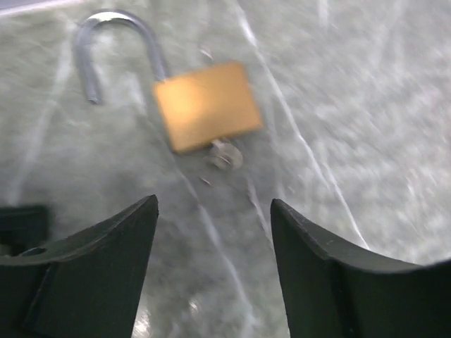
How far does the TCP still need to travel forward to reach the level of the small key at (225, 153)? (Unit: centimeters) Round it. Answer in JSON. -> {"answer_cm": 6}
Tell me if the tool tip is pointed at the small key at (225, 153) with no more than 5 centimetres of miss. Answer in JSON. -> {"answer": true}
